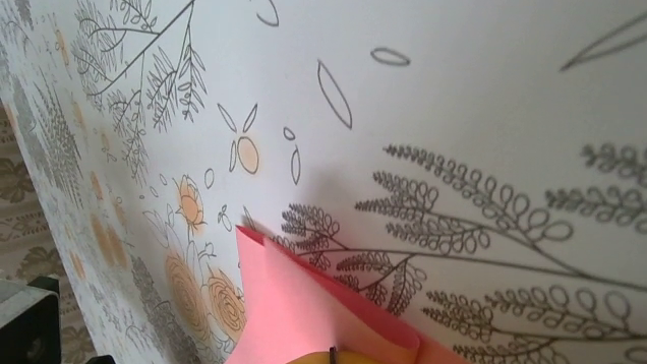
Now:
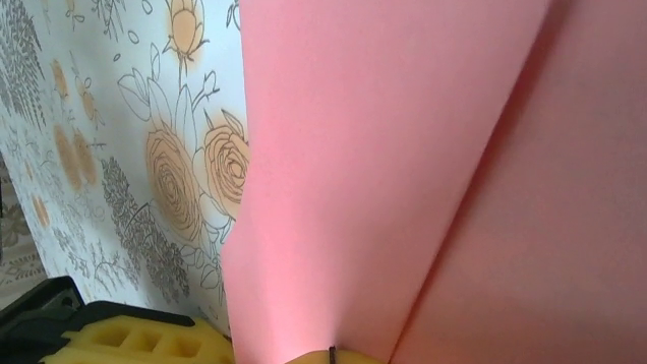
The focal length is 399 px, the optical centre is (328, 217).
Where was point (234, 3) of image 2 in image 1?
[222, 212]
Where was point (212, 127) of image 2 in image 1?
[212, 276]
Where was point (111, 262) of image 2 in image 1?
[140, 329]
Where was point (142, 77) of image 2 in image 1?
[161, 220]
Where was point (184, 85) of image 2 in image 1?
[192, 241]
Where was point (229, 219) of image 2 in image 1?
[229, 338]
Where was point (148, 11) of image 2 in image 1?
[164, 183]
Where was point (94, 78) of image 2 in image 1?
[124, 200]
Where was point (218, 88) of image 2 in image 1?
[215, 255]
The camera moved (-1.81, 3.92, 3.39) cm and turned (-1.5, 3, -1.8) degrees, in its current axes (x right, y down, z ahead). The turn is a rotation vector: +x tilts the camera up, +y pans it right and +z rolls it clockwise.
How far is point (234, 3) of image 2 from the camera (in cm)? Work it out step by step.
Same point in image 1: (222, 212)
Lens distortion: small
With the camera's turn undone = (222, 212) rotated by (1.5, -3, 1.8) degrees = (200, 198)
Disparity in y = 198 - 3 = 195 px
Pixels from centre = 198 - 217 = -19 px
Depth = (focal length · move down - pixels from centre · move ahead) / disparity = (399 · 3.92 - (-19) · 3.39) / 195 = (1564.08 - (-64.41)) / 195 = 1628.49 / 195 = 8.4 cm
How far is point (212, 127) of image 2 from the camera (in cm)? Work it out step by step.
Same point in image 1: (212, 276)
Lens distortion: small
With the camera's turn undone = (212, 276) rotated by (1.5, -3, 1.8) degrees = (188, 262)
Disparity in y = 262 - 127 = 135 px
Pixels from centre = 262 - 217 = 45 px
Depth = (focal length · move down - pixels from centre · move ahead) / disparity = (399 · 3.92 - 45 · 3.39) / 135 = (1564.08 - 152.55) / 135 = 1411.53 / 135 = 10.5 cm
